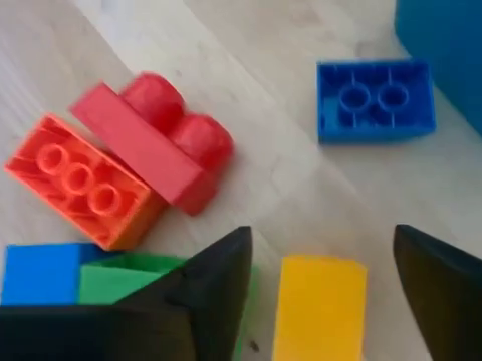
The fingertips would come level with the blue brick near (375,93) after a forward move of 57 millimetres.
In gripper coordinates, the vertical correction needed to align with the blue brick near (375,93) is 42 millimetres up.
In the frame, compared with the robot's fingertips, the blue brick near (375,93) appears higher.
